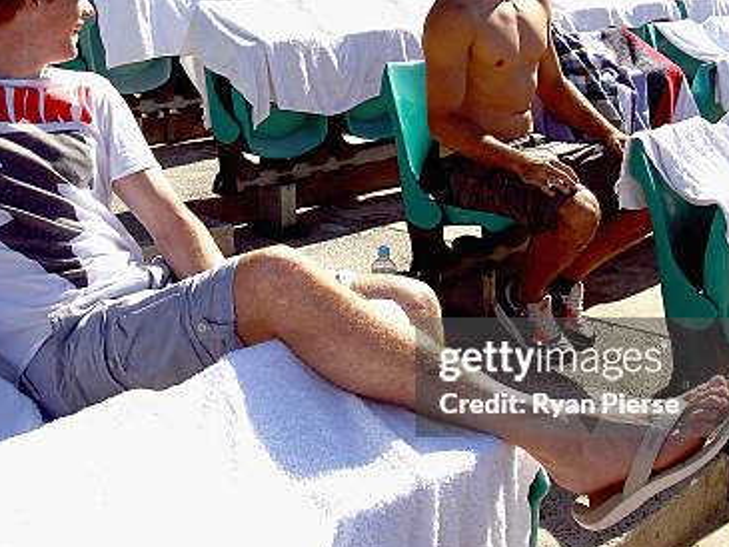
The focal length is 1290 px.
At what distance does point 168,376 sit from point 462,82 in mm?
2193

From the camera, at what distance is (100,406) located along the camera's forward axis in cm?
200

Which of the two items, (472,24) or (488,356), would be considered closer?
(488,356)

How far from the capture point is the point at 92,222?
107 inches

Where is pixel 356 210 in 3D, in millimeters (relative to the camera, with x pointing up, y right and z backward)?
(284, -37, -5816)

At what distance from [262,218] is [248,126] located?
15.9 inches

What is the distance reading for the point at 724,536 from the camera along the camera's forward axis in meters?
3.34

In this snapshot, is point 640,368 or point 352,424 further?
point 640,368

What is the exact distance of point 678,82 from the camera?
540 cm

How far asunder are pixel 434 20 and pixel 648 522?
78.1 inches

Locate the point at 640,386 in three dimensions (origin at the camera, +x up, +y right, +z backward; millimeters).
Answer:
(-346, 846, -4019)

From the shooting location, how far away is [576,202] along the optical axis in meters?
4.14

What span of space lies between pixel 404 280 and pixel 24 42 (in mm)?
958

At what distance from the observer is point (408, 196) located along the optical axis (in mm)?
4471

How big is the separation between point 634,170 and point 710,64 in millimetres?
2456

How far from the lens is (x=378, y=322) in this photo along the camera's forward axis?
2223mm

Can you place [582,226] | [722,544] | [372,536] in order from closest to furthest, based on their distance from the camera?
[372,536]
[722,544]
[582,226]

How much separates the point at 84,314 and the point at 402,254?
2693 millimetres

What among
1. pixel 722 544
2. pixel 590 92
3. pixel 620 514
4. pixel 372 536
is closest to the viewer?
pixel 372 536

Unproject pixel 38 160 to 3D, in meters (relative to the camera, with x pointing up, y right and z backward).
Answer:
(0.23, -0.68, -2.65)

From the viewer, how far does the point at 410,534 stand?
1946 mm

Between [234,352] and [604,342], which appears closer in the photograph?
[234,352]

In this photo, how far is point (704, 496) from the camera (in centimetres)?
337
